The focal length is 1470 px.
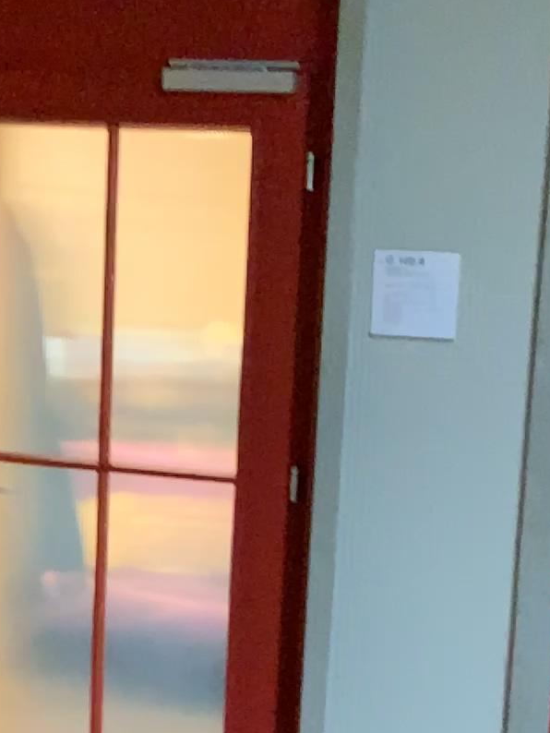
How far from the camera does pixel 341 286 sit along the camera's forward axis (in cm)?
361

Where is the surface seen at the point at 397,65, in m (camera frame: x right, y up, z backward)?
(0.29, 0.70, -3.54)

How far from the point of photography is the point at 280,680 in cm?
376

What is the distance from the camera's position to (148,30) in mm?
3828

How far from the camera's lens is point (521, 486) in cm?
346

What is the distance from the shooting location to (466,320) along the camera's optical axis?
11.5 feet

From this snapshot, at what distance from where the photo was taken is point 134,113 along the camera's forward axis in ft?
12.5

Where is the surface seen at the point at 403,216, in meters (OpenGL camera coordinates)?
(0.31, 0.35, -3.54)

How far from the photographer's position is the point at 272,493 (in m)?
3.74

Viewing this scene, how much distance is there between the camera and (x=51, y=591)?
462 centimetres

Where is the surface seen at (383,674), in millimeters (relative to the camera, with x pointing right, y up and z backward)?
(267, -757, -3583)

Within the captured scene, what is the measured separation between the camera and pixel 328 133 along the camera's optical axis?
363 cm
